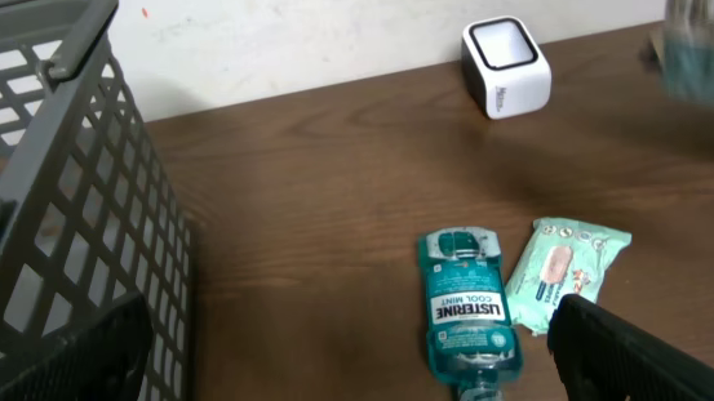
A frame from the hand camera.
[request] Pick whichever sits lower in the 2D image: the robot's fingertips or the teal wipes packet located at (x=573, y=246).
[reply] the robot's fingertips
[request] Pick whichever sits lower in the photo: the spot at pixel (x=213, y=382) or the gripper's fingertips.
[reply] the spot at pixel (x=213, y=382)
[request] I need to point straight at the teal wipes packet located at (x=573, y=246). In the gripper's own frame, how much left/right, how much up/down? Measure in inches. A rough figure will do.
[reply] 8 to the right, 6 down
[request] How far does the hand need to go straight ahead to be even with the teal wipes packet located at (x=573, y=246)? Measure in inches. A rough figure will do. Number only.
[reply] 9
